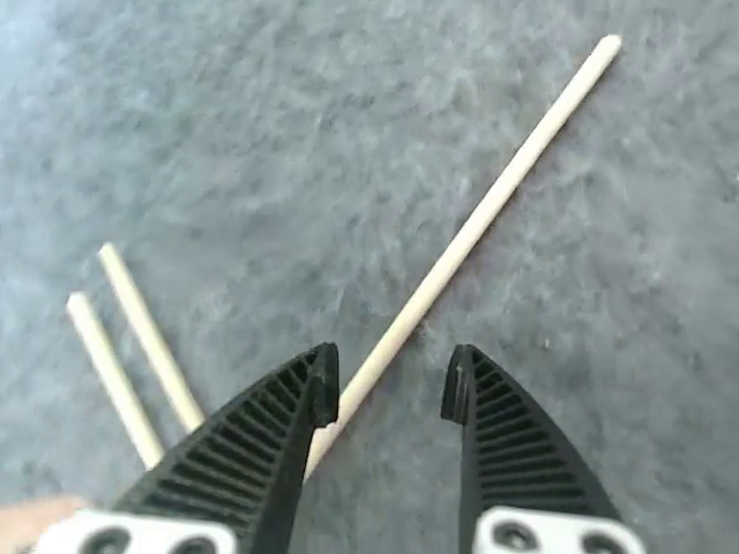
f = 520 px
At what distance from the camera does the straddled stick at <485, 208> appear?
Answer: 15.2 cm.
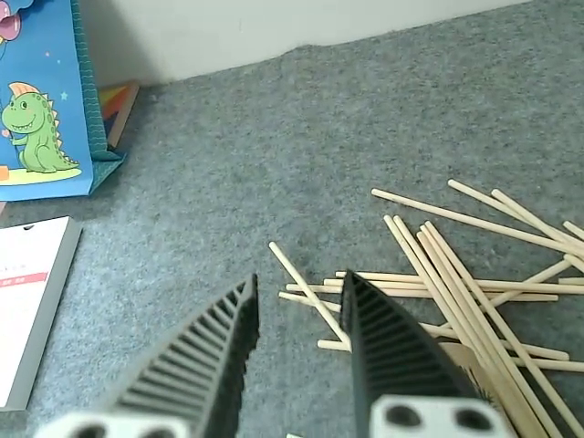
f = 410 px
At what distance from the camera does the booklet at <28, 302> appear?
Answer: 38.6 cm.
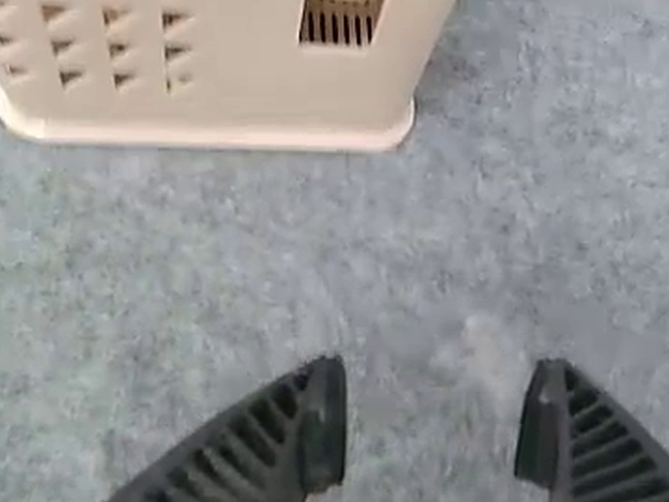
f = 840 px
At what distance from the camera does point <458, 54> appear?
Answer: 33.7 cm.
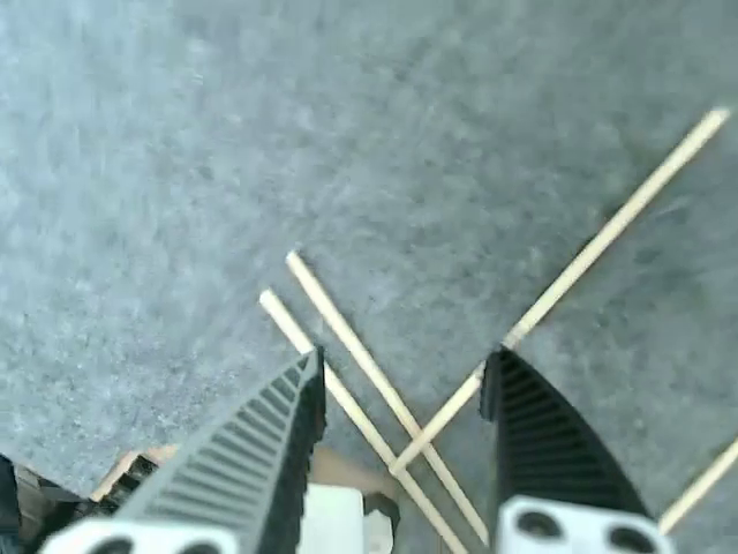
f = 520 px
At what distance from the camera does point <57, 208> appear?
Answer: 18.7 cm.
